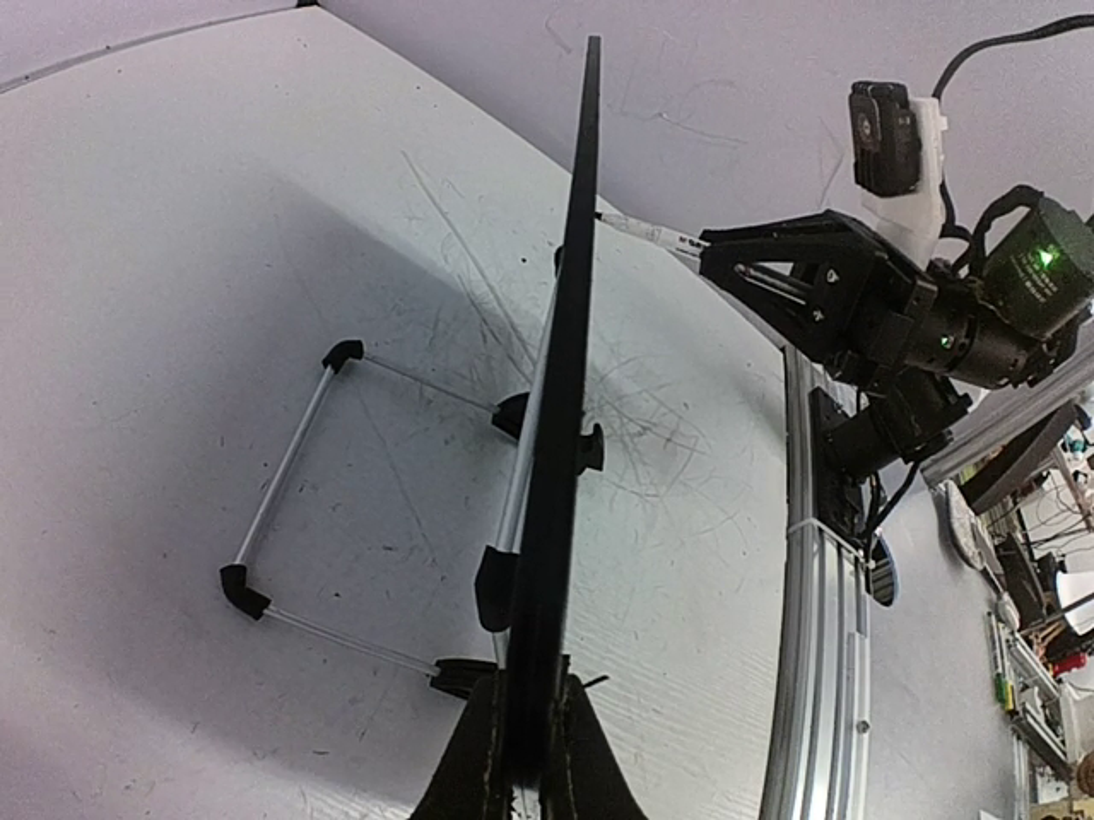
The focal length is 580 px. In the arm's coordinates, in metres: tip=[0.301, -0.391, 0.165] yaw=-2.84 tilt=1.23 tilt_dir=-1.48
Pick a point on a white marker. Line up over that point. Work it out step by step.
White marker: at (662, 238)
Spot straight below the gripper: (332, 752)
Error right in the picture ≈ 0.076 m
Error up in the picture ≈ 0.213 m
Picture right, in the arm's axes = (cos(yaw), sin(yaw)) = (cos(-2.84), sin(-2.84)) = (-0.955, -0.297)
Picture up, in the arm's axes = (-sin(yaw), cos(yaw)) = (0.297, -0.955)
Move = error right × picture right + error up × picture up = 0.076 × (-0.955, -0.297) + 0.213 × (0.297, -0.955) = (-0.009, -0.226) m
Goal = tip + move = (0.301, -0.391) + (-0.009, -0.226) = (0.292, -0.617) m
Distance to move = √((-0.009)² + (-0.226)²) = 0.226 m
Lined up before the move (within 0.02 m)? 0.226 ≥ 0.02, so no
